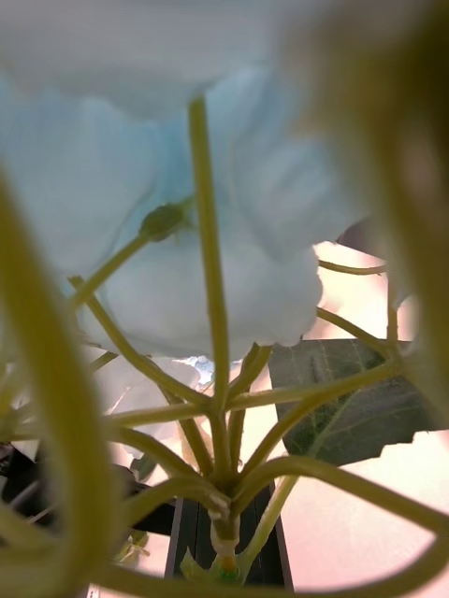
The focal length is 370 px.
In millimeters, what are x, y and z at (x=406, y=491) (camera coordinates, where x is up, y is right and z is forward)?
(-220, 214, 417)

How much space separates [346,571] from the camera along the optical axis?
39.3cm

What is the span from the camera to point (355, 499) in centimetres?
44.2

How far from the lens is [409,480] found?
425mm

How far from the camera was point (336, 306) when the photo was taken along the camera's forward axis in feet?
2.36

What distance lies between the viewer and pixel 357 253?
807mm

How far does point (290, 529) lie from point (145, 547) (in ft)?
0.78

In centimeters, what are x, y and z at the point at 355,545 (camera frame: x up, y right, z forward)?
(-27.5, 15.2, 40.7)

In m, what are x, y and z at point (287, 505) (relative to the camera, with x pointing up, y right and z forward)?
(-0.272, 0.089, 0.480)

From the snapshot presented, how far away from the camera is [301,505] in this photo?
47.2 cm

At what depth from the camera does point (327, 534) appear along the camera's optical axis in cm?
42.9

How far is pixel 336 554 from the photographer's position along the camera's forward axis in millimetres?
410

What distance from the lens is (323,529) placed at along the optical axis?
1.433 feet
